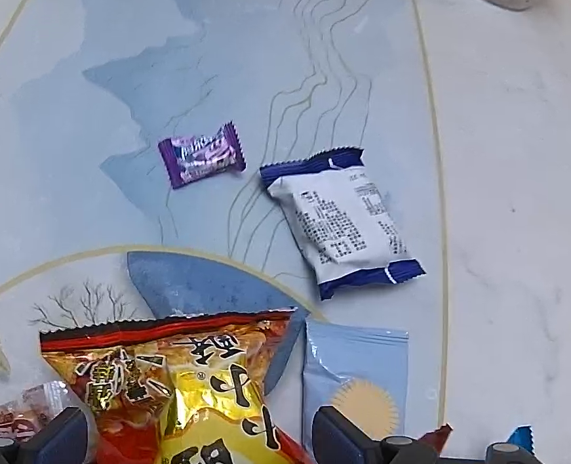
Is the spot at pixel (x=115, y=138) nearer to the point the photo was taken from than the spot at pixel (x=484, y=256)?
yes
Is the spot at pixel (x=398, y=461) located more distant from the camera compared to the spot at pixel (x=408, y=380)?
no
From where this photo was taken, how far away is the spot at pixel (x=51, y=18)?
27.5 centimetres
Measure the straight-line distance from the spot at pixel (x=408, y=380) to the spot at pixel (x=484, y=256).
10.2 centimetres
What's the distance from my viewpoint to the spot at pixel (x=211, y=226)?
24.8 centimetres
